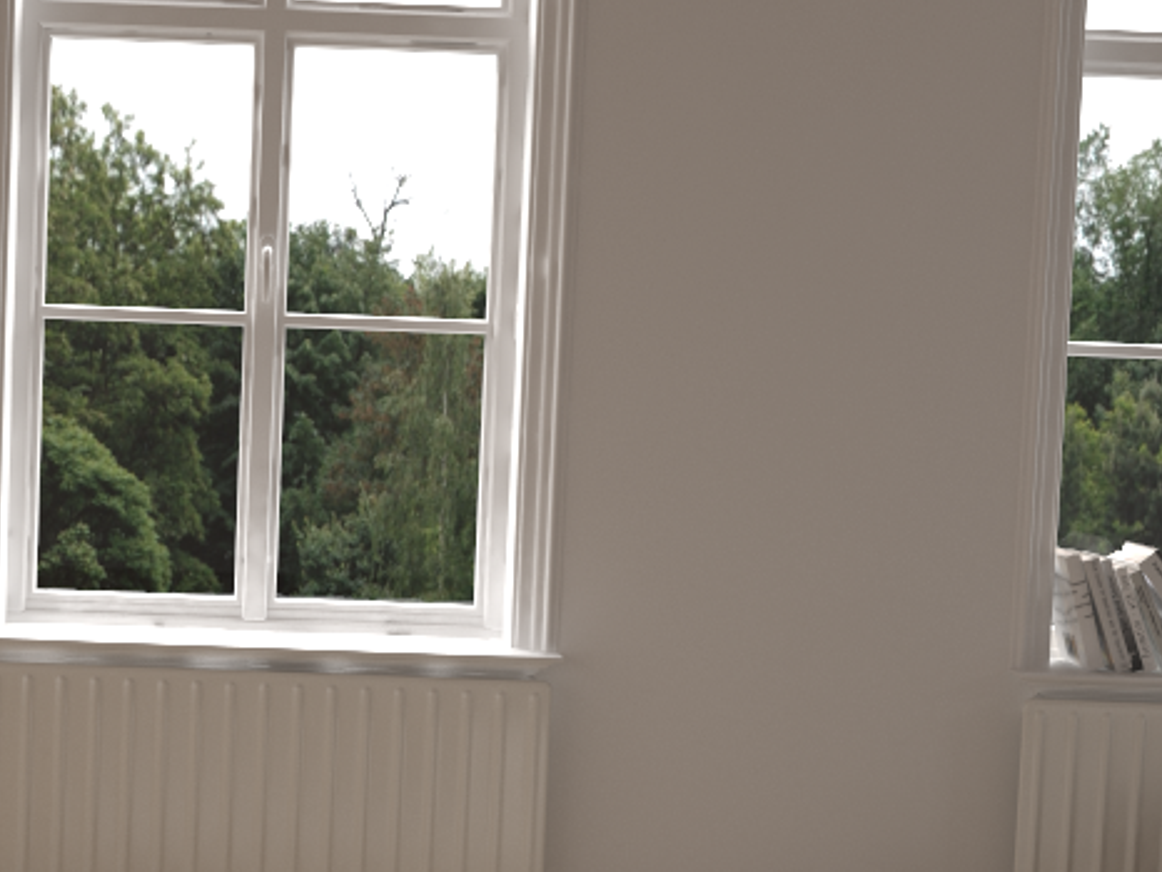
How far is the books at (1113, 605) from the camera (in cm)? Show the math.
Edges: (1096, 554), (1127, 671)
Real span ≈ 25.2 cm
Span in the image = √((1127 − 1096)² + (671 − 554)²) = 121 px
Focal length ≈ 2210 px
Depth = focal length × real span / span in the image = 2210 × 25.2 / 121 = 460.3 cm
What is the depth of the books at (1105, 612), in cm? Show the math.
Edges: (1092, 554), (1123, 672)
Real span ≈ 25.3 cm
Span in the image = √((1123 − 1092)² + (672 − 554)²) = 122 px
Depth = focal length × real span / span in the image = 2210 × 25.3 / 122 = 458.3 cm
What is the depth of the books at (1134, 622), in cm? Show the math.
Edges: (1111, 558), (1154, 672)
Real span ≈ 25.3 cm
Span in the image = √((1154 − 1111)² + (672 − 558)²) = 122 px
Depth = focal length × real span / span in the image = 2210 × 25.3 / 122 = 458.3 cm
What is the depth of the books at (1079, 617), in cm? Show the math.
Edges: (1061, 547), (1093, 670)
Real span ≈ 26.3 cm
Span in the image = √((1093 − 1061)² + (670 − 547)²) = 127 px
Depth = focal length × real span / span in the image = 2210 × 26.3 / 127 = 457.7 cm
